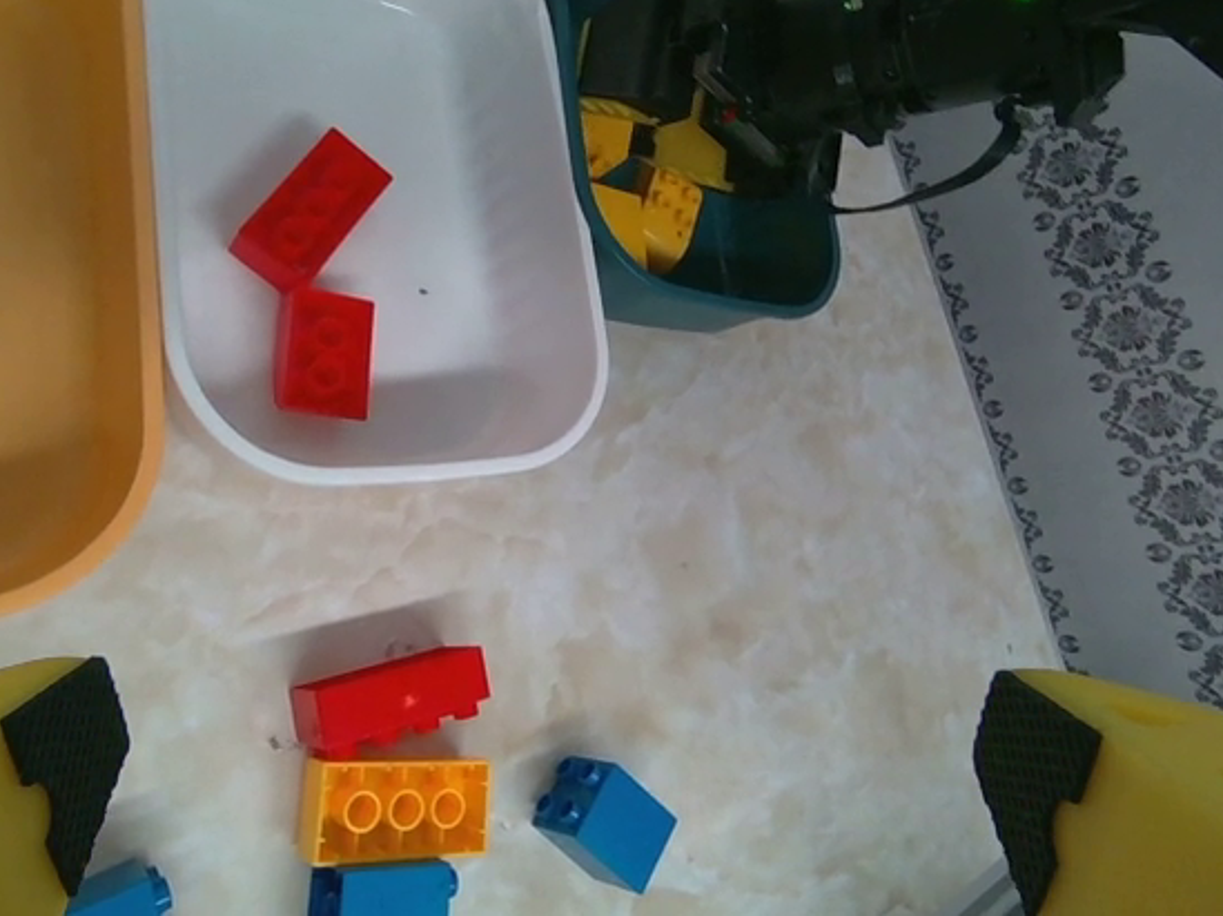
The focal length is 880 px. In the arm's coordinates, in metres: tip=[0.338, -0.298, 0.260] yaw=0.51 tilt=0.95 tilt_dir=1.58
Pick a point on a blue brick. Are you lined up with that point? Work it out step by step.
Blue brick: at (604, 821)
Spot straight below the gripper: (133, 699)
Offset right in the picture ≈ 0.167 m
Offset up in the picture ≈ -0.042 m
Picture right, in the arm's axes = (cos(yaw), sin(yaw)) = (cos(0.51), sin(0.51)) = (0.873, 0.488)
Picture up, in the arm's axes = (-sin(yaw), cos(yaw)) = (-0.488, 0.873)
Move = offset right × picture right + offset up × picture up = 0.167 × (0.873, 0.488) + (-0.042) × (-0.488, 0.873) = (0.166, 0.045) m
Target = tip + move = (0.338, -0.298) + (0.166, 0.045) = (0.504, -0.253) m
Length of the move = √(0.166² + 0.045²) = 0.172 m
Lined up (within 0.02 m)? 0.172 ≥ 0.02, so no
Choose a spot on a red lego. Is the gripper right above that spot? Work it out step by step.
Red lego: at (366, 705)
Spot straight below the gripper: (133, 699)
Offset right in the picture ≈ 0.068 m
Offset up in the picture ≈ 0.000 m
Picture right, in the arm's axes = (cos(yaw), sin(yaw)) = (cos(0.51), sin(0.51)) = (0.873, 0.488)
Picture up, in the arm's axes = (-sin(yaw), cos(yaw)) = (-0.488, 0.873)
Move = offset right × picture right + offset up × picture up = 0.068 × (0.873, 0.488) + 0.000 × (-0.488, 0.873) = (0.059, 0.033) m
Target = tip + move = (0.338, -0.298) + (0.059, 0.033) = (0.397, -0.265) m
Length of the move = √(0.059² + 0.033²) = 0.068 m
Lined up (within 0.02 m)? 0.068 ≥ 0.02, so no
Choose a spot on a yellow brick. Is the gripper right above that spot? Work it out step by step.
Yellow brick: at (366, 814)
Spot straight below the gripper: (133, 699)
Offset right in the picture ≈ 0.076 m
Offset up in the picture ≈ -0.036 m
Picture right, in the arm's axes = (cos(yaw), sin(yaw)) = (cos(0.51), sin(0.51)) = (0.873, 0.488)
Picture up, in the arm's axes = (-sin(yaw), cos(yaw)) = (-0.488, 0.873)
Move = offset right × picture right + offset up × picture up = 0.076 × (0.873, 0.488) + (-0.036) × (-0.488, 0.873) = (0.084, 0.006) m
Target = tip + move = (0.338, -0.298) + (0.084, 0.006) = (0.422, -0.292) m
Length of the move = √(0.084² + 0.006²) = 0.084 m
Lined up (within 0.02 m)? 0.084 ≥ 0.02, so no
